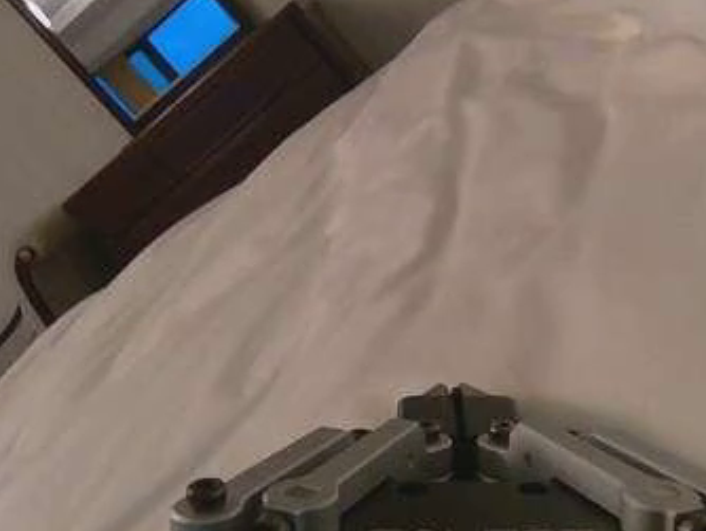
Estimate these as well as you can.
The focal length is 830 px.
In this image, the depth of the surface at (203, 191) is roughly 304.0 cm.
Looking through the camera, the surface at (438, 301) is about 32.7 cm away.
The Euclidean distance from the surface at (79, 106) to the surface at (24, 409) measures 284.7 cm.
